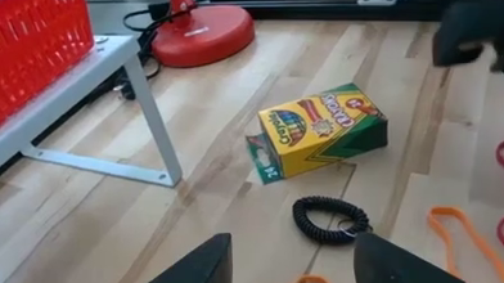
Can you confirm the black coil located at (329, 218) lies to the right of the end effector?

Yes

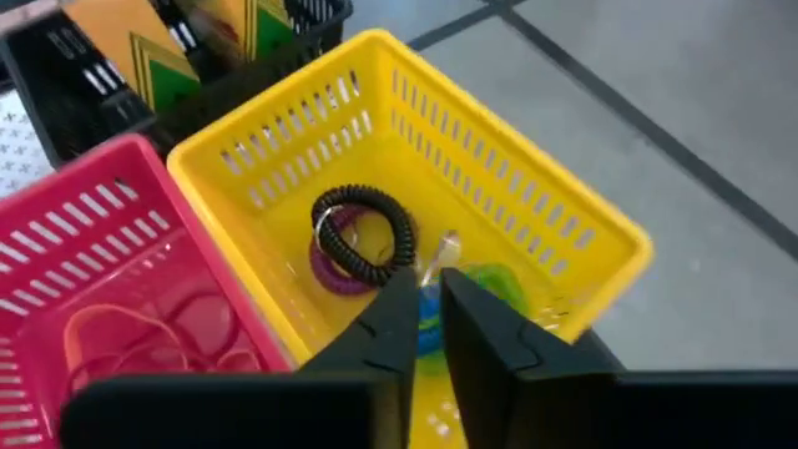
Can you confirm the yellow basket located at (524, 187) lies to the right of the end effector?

Yes

